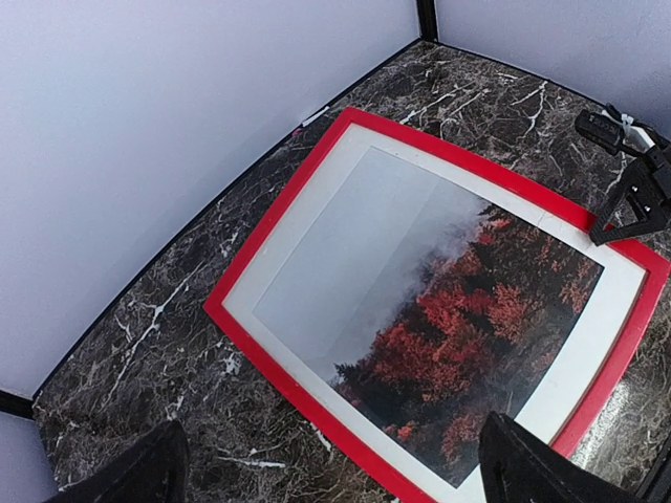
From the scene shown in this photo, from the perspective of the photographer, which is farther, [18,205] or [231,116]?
[231,116]

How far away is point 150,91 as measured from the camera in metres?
0.429

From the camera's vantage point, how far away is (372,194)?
0.408 m

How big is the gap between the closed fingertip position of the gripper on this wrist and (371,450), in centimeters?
26.7

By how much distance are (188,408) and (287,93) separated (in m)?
0.523

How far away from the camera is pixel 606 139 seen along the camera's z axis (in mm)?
267

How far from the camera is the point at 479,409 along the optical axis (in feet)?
0.951

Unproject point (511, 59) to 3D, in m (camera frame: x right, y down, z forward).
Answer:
(0.398, -0.417, 0.627)

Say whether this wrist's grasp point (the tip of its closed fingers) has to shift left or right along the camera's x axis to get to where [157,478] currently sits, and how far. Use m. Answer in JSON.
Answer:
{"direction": "left", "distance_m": 0.046}

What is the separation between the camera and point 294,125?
2.088 feet

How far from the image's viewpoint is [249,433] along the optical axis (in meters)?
0.372

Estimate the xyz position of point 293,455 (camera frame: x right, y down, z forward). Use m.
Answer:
(-0.036, 0.220, 0.348)

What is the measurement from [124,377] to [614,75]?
978mm

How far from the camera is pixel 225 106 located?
0.524m

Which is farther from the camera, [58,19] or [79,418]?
[79,418]

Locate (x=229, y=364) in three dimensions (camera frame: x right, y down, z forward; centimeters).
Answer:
(-12.1, 13.9, 42.5)

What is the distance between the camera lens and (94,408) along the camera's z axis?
440mm

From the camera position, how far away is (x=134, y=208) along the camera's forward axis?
0.506 metres

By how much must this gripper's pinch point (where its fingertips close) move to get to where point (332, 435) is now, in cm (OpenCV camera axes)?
(0.4, 13.4, 24.5)

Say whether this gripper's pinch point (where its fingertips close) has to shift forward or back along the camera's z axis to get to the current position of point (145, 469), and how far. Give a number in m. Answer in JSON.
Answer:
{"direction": "back", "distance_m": 0.025}

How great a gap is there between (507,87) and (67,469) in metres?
0.988

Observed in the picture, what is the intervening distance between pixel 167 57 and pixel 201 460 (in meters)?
0.531

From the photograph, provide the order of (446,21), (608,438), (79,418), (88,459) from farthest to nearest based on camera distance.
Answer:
(446,21) > (79,418) > (88,459) > (608,438)

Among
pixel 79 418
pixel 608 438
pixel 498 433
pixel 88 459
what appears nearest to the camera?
pixel 498 433

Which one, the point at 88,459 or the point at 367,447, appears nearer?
the point at 367,447

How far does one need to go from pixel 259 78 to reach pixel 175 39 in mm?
162

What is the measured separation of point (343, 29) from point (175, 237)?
1.598 ft
